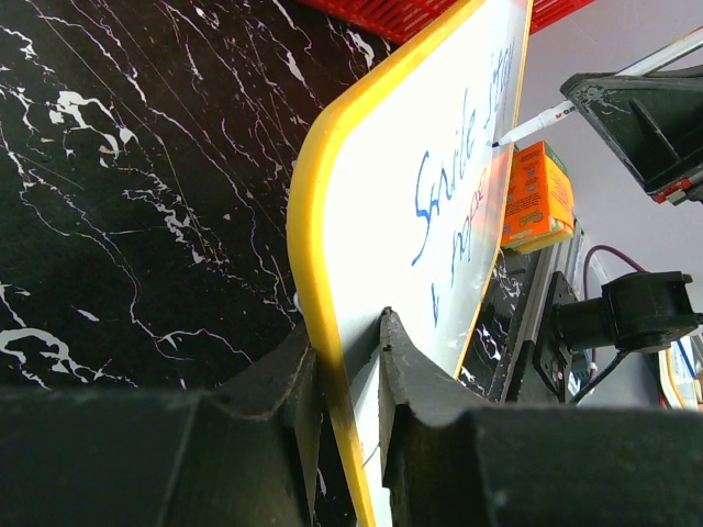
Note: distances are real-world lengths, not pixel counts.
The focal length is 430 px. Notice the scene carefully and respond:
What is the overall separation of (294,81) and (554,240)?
0.366m

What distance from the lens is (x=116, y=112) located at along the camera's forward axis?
24.7cm

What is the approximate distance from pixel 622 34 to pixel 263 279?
0.629m

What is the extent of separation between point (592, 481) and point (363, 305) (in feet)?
0.306

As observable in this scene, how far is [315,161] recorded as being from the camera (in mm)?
85

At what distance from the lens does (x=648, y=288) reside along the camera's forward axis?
478 millimetres

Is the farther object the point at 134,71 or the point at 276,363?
the point at 134,71

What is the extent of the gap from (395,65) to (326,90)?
0.988 feet

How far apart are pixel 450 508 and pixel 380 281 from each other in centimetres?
9.3

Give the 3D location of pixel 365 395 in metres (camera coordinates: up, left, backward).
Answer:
(-0.041, -0.004, -0.138)

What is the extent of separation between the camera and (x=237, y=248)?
0.277 m

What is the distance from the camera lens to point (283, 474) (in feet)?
0.216

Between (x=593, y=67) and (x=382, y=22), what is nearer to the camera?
(x=382, y=22)

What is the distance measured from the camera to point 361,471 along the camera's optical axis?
15.2cm

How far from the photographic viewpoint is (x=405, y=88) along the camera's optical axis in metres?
0.122

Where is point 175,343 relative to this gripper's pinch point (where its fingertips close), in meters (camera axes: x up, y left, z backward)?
(-0.022, 0.095, -0.083)

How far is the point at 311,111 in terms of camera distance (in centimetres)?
36.7

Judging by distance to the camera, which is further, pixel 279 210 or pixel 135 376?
pixel 279 210

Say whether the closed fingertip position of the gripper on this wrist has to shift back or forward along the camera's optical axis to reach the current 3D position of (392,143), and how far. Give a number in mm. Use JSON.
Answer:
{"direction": "back", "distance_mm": 28}

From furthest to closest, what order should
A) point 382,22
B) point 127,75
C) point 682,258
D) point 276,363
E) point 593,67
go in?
point 682,258 → point 593,67 → point 382,22 → point 127,75 → point 276,363

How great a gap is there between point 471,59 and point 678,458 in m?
0.188

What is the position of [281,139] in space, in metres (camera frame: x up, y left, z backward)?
(0.099, 0.055, -0.332)

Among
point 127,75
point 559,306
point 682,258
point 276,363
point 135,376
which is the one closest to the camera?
point 276,363

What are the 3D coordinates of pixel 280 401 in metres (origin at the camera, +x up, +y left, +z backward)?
(-0.023, 0.012, -0.073)

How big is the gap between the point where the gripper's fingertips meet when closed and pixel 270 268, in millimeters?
152

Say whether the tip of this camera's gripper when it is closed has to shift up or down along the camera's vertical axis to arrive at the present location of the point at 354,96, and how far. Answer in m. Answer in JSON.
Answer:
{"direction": "up", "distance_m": 0.058}

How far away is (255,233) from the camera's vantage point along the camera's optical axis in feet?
0.952
